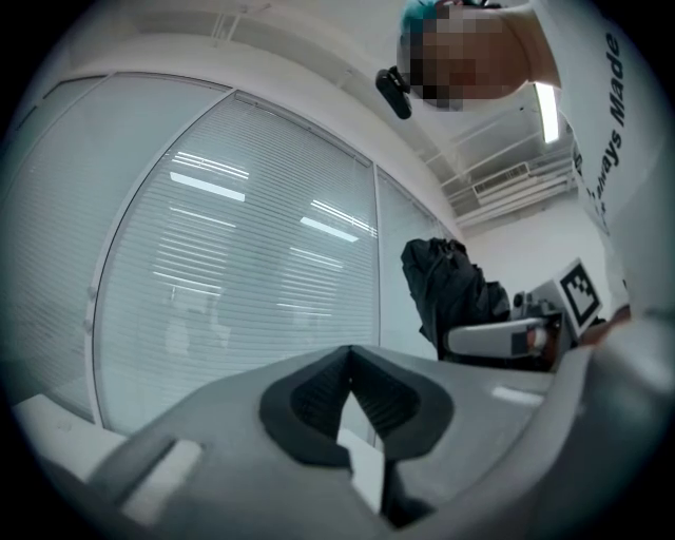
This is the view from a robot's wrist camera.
Need depth of the spot at (347, 338) from the camera. Round it. Reply in plain English.
Its depth is about 70 centimetres.
What's the distance to the spot at (354, 317) from the camera position? Round it. Reply in plain English.
Its depth is about 75 centimetres.
From this vantage point, how far off is the spot at (247, 342)? Round it. Reply in plain English.
Close to 47 centimetres.
Is the spot at (280, 334) farther from the camera than the spot at (299, 247), or is it the other way around? Reply in plain English.
The spot at (299, 247) lies farther out.
Which is the more faraway one, the spot at (317, 281) or the spot at (381, 343)? Reply in plain English.
The spot at (381, 343) is more distant.
